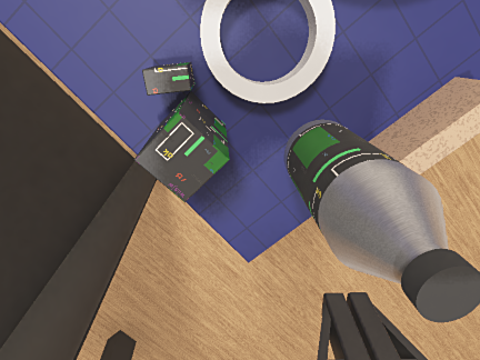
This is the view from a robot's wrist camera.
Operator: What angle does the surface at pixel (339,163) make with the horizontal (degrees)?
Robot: 90
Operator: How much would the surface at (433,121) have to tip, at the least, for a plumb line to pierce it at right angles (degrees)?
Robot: 90
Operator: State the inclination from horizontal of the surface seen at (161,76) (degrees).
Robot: 0
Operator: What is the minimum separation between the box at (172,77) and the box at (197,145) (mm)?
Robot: 6
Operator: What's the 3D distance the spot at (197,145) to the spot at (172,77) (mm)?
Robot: 68
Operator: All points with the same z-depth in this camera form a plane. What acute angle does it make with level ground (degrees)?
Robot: 22
